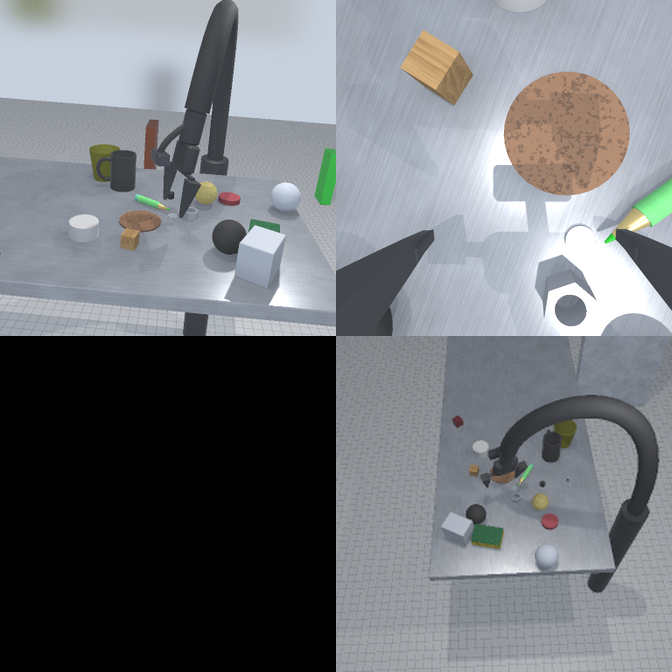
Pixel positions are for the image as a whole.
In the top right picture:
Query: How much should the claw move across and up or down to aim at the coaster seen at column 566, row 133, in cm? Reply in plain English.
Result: You'd go 3.2 centimetres right and 5.4 centimetres up.
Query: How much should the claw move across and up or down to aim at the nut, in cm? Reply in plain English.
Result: You'd go 3.5 centimetres right and 7.2 centimetres down.
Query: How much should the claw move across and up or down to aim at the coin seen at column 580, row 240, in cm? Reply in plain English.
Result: You'd go 4.2 centimetres right and 2.4 centimetres down.
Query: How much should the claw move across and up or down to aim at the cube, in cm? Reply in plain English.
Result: You'd go 5.5 centimetres left and 9.5 centimetres up.
